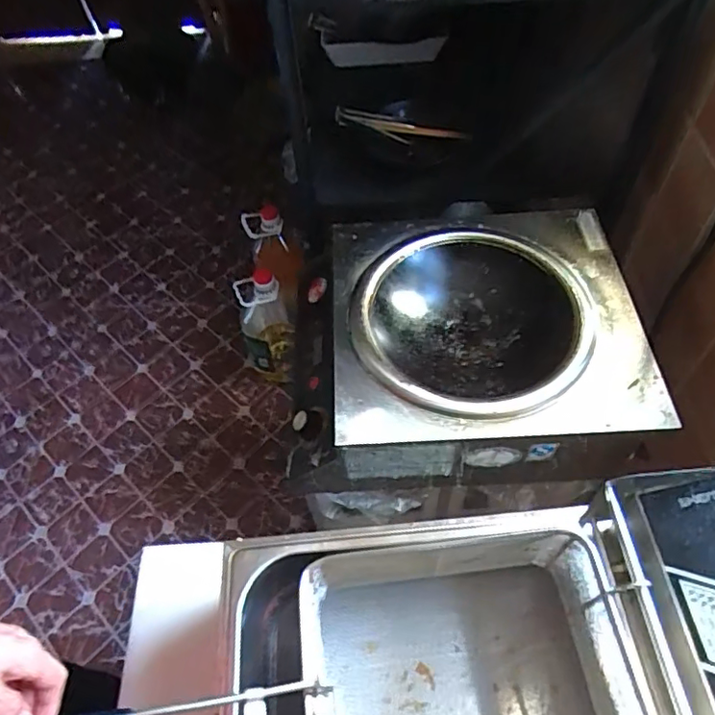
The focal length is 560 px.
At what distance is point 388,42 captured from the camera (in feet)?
3.420

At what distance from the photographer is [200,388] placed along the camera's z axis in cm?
148.4

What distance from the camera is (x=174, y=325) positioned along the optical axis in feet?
5.207

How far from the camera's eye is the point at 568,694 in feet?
1.403

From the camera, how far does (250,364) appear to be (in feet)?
5.056

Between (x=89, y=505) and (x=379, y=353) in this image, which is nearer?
(x=379, y=353)

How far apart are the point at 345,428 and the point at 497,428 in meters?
0.189

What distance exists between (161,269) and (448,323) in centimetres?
112.0

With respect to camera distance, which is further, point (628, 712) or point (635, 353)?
point (635, 353)

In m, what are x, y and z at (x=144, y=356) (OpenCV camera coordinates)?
(-0.580, -0.004, 1.526)

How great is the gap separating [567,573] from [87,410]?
1312mm

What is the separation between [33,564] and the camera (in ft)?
4.061

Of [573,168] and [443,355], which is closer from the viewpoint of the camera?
[443,355]

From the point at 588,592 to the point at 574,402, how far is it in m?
0.315

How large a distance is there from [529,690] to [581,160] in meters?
0.786

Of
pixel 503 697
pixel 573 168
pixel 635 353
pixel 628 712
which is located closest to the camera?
pixel 628 712

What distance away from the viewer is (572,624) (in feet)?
1.466

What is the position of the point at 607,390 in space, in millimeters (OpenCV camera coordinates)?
(311, 41, 696)

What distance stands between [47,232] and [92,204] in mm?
159

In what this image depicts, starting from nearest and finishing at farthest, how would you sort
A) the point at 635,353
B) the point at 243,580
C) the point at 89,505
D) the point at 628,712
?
1. the point at 628,712
2. the point at 243,580
3. the point at 635,353
4. the point at 89,505

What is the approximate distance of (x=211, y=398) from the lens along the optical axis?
1472mm

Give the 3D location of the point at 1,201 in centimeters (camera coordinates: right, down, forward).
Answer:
(-112.1, -49.1, 176.1)

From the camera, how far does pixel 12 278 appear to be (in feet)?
5.379
